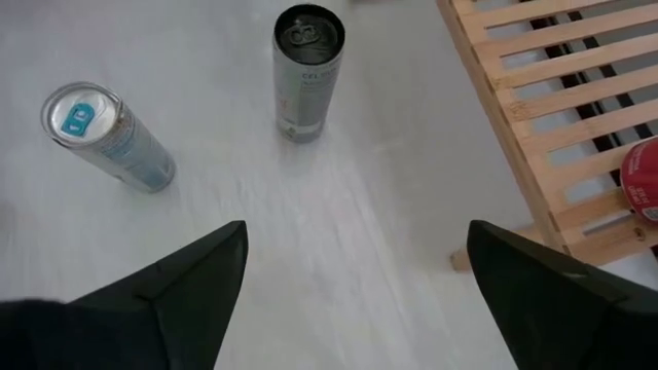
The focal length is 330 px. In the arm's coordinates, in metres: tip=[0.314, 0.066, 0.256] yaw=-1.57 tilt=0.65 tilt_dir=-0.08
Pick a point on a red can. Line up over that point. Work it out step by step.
Red can: at (641, 160)
Where the gripper would land: (322, 271)
Offset right in the picture ≈ 0.209 m
Offset up in the picture ≈ 0.068 m
Picture right, in the arm's axes = (cos(yaw), sin(yaw)) = (cos(-1.57), sin(-1.57)) = (0.001, -1.000)
Picture up, in the arm's axes = (-sin(yaw), cos(yaw)) = (1.000, 0.001)
Move = offset right × picture right + offset up × picture up = 0.209 × (0.001, -1.000) + 0.068 × (1.000, 0.001) = (0.068, -0.209) m
New position = tip + move = (0.314, 0.066) + (0.068, -0.209) = (0.382, -0.143) m
Distance to move = √(0.068² + (-0.209)²) = 0.220 m
Already lined up (within 0.02 m)? 0.220 ≥ 0.02, so no
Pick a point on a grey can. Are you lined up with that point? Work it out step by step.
Grey can: at (89, 122)
Where the gripper would land: (322, 271)
Offset right in the picture ≈ -0.177 m
Offset up in the picture ≈ 0.097 m
Picture right, in the arm's axes = (cos(yaw), sin(yaw)) = (cos(-1.57), sin(-1.57)) = (0.001, -1.000)
Picture up, in the arm's axes = (-sin(yaw), cos(yaw)) = (1.000, 0.001)
Move = offset right × picture right + offset up × picture up = -0.177 × (0.001, -1.000) + 0.097 × (1.000, 0.001) = (0.097, 0.177) m
New position = tip + move = (0.314, 0.066) + (0.097, 0.177) = (0.411, 0.243) m
Distance to move = √(0.097² + 0.177²) = 0.202 m
Lined up (within 0.02 m)? 0.202 ≥ 0.02, so no
